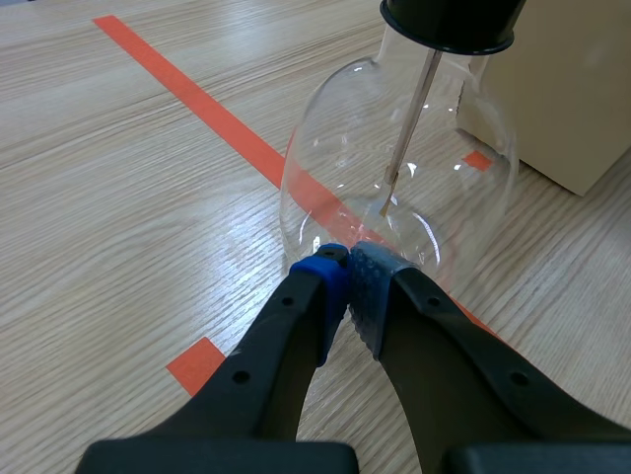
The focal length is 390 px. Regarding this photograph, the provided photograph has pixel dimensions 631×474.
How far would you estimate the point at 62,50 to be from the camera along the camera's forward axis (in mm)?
298

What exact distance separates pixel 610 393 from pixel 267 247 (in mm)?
170

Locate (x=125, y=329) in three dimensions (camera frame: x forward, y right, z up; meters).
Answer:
(0.168, -0.084, -0.037)

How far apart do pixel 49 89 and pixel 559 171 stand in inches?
13.60

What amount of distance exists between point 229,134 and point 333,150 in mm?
141

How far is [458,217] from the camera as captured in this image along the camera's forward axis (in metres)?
0.145

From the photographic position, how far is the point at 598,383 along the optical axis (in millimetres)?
170

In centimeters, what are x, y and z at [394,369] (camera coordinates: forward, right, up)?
(10.3, 2.0, -3.3)

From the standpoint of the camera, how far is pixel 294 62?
12.37 inches

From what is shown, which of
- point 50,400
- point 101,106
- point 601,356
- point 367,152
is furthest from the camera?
point 101,106

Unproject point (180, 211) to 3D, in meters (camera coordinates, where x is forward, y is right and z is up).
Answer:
(0.210, -0.075, 0.018)

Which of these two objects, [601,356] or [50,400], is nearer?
[50,400]

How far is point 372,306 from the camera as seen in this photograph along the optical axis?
0.109 m

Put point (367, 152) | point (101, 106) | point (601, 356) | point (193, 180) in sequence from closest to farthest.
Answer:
1. point (367, 152)
2. point (601, 356)
3. point (193, 180)
4. point (101, 106)

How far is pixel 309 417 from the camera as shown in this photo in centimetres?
15.2

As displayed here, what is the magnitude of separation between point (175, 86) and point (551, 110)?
0.822 ft

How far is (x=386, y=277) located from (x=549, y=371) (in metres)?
0.120

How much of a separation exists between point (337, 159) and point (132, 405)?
0.122 m

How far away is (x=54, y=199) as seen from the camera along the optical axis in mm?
208

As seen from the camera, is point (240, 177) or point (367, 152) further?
point (240, 177)

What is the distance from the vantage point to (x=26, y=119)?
24.5 centimetres

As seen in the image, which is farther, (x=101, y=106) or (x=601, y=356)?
(x=101, y=106)

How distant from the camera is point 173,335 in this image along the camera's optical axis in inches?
6.63
